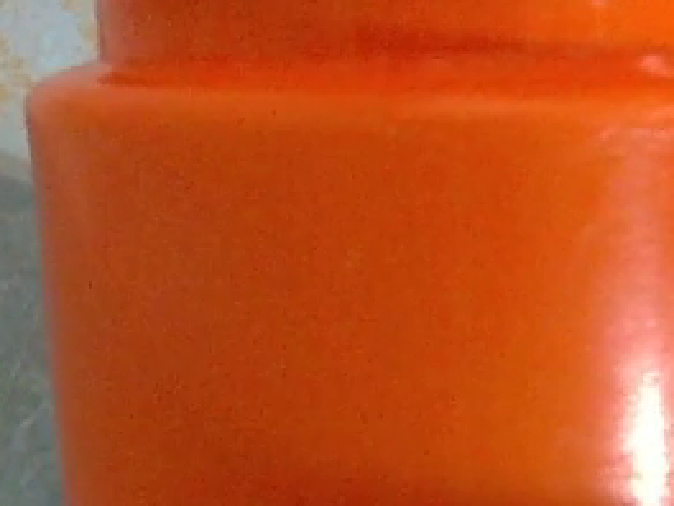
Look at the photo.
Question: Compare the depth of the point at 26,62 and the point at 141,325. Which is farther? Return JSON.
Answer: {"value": "point at 26,62"}

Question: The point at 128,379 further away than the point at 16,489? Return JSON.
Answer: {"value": false}

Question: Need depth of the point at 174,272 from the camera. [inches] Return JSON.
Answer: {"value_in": 2.0}

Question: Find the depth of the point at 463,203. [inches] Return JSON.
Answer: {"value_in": 1.9}

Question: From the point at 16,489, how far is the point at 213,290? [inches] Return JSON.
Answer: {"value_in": 15.9}

